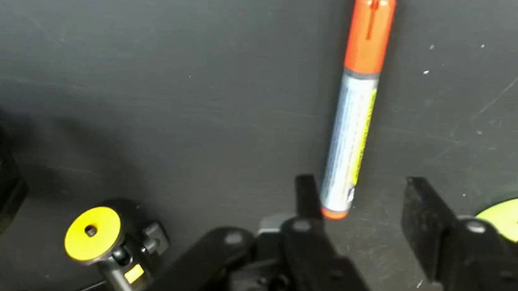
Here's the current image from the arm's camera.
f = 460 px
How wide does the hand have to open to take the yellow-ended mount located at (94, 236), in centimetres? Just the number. 3.5
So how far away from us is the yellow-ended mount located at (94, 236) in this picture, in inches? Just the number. 10.5
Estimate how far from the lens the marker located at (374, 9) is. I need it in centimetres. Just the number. 20.7
